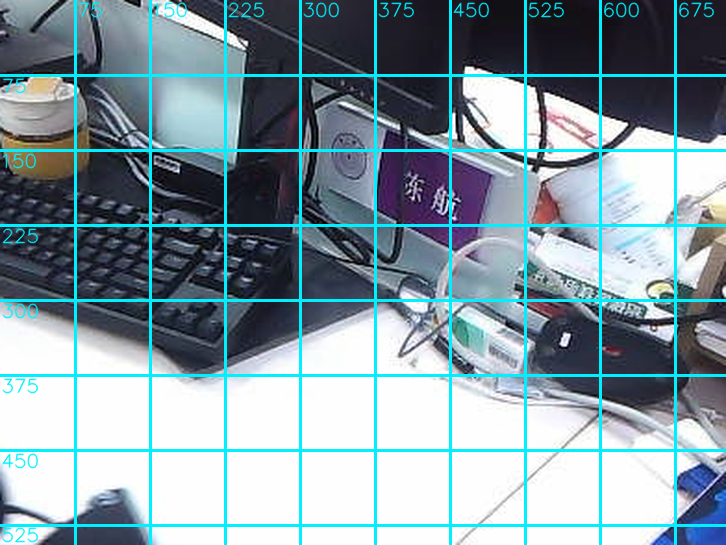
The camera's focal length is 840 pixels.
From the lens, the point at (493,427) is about 0.652 meters away.
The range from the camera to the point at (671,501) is 0.610 meters.
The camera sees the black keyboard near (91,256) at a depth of 0.706 meters.
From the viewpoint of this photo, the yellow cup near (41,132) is 0.779 meters away.
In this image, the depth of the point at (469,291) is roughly 0.728 meters.
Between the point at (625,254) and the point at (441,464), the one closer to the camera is the point at (441,464).
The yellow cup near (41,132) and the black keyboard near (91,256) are 0.157 meters apart.
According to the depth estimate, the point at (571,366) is 0.676 meters from the camera.
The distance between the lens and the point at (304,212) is 0.774 meters.
